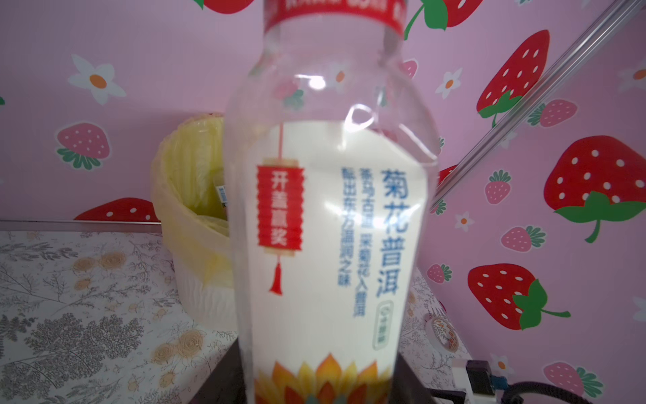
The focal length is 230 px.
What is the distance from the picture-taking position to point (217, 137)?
0.38 metres

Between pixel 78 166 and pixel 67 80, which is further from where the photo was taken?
pixel 78 166

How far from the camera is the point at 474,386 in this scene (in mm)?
313

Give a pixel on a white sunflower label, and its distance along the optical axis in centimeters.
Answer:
[328,209], 4.8 centimeters

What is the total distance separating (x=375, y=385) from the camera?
6.0 centimetres

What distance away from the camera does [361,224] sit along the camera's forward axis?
0.160 ft

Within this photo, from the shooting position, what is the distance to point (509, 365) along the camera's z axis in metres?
0.63

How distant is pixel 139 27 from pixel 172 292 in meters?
0.42

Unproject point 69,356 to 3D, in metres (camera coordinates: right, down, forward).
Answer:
(-0.373, 0.204, 0.343)

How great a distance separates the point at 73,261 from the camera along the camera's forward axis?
420 millimetres

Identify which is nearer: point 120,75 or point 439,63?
point 120,75

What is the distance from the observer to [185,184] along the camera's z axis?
1.210 feet

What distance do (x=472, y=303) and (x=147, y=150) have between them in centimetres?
95.4

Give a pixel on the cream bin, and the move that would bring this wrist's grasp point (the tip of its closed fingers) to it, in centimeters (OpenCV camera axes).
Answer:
(195, 297), offset (-18.7, 7.5, 26.7)

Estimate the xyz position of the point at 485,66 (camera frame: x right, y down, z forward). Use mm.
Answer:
(391, -309, 513)

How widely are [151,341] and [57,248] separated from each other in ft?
0.82

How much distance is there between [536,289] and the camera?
0.59 metres

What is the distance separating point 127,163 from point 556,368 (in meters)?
1.06

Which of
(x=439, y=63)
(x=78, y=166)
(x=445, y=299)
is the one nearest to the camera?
(x=78, y=166)
